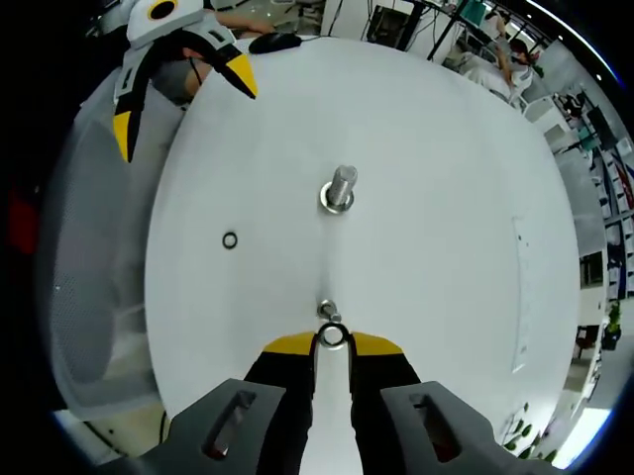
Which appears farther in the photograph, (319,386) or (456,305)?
(456,305)

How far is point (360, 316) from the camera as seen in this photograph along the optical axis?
0.683ft

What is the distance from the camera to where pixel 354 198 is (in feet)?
0.765

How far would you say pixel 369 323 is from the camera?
0.208m

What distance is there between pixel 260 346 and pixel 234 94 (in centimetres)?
35.4

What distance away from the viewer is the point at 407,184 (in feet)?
0.809

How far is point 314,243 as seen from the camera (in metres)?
0.218

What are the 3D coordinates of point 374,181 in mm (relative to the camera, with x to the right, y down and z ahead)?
(61, -72, 241)

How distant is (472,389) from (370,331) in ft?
0.734

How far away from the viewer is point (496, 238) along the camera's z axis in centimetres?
25.3

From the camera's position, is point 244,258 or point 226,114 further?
point 226,114

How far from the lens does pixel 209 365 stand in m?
0.178

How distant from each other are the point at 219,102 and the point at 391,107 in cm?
27.3

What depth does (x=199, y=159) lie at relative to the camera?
22.2cm

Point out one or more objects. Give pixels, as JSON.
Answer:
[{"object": "small washer", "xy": [334, 337]}]

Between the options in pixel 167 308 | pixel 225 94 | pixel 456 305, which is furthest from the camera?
pixel 225 94

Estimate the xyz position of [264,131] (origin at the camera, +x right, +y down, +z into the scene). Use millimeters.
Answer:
(-78, -144, 239)

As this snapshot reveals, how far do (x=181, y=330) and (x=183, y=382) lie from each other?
0.072 metres
